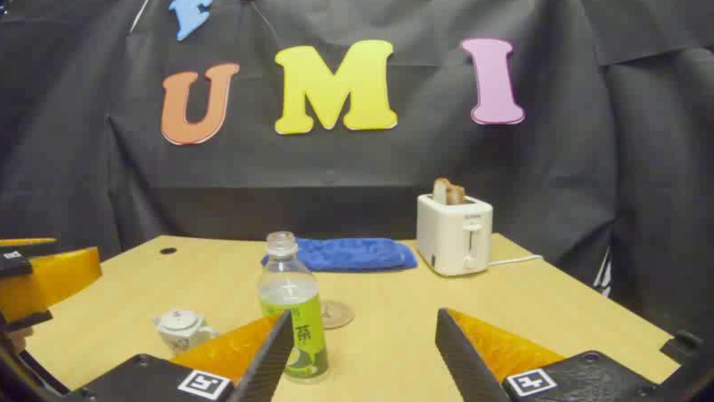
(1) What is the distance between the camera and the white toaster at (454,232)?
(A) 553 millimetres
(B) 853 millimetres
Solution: A
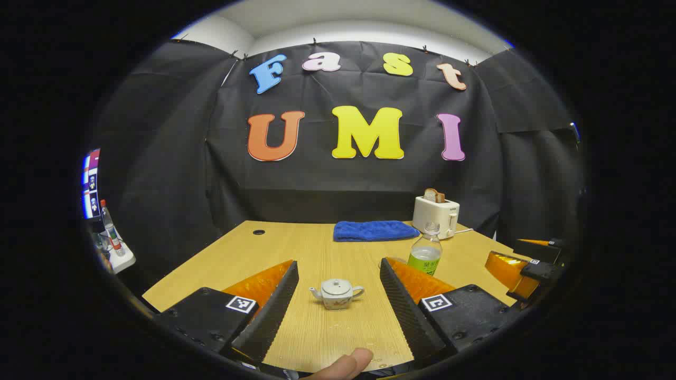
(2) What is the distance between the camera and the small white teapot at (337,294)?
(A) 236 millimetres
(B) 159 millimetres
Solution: A
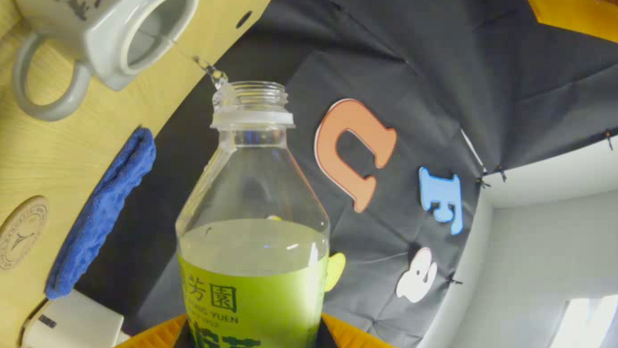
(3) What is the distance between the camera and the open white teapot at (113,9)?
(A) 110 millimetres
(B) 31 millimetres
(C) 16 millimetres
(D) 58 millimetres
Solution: D
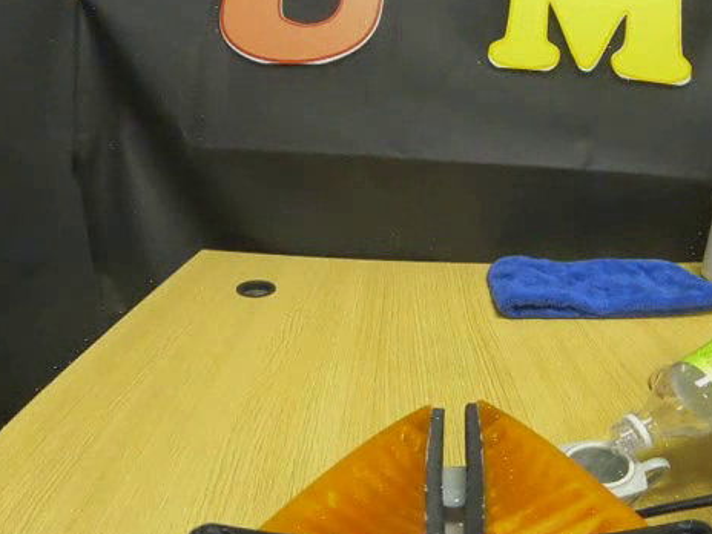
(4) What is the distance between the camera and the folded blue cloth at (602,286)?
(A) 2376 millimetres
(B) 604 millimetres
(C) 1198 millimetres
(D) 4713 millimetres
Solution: B
